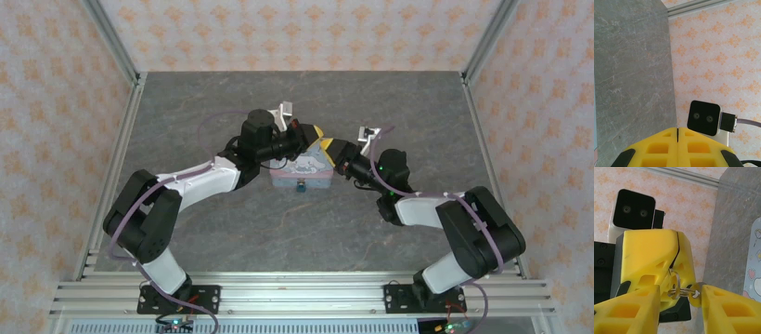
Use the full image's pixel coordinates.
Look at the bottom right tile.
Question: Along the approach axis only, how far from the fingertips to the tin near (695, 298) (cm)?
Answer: 0.5 centimeters

